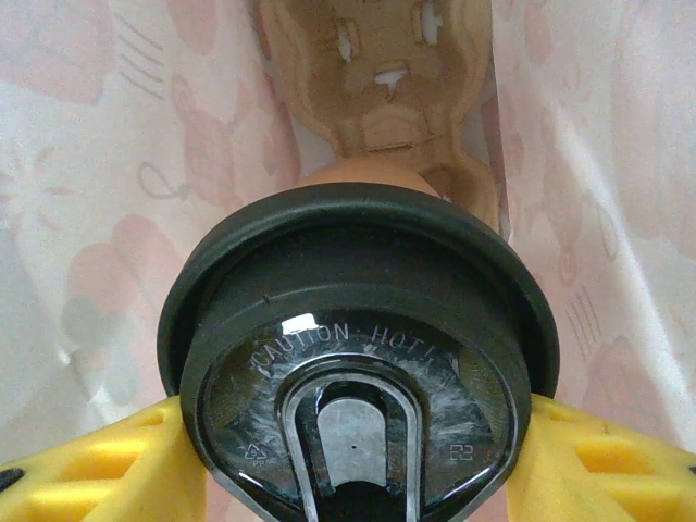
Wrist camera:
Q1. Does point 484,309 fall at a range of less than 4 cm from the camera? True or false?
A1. False.

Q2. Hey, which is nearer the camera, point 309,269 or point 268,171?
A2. point 309,269

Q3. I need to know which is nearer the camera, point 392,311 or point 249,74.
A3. point 392,311

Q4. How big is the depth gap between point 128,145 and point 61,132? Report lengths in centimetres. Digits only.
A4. 2.2

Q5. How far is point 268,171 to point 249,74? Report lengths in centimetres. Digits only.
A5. 4.7

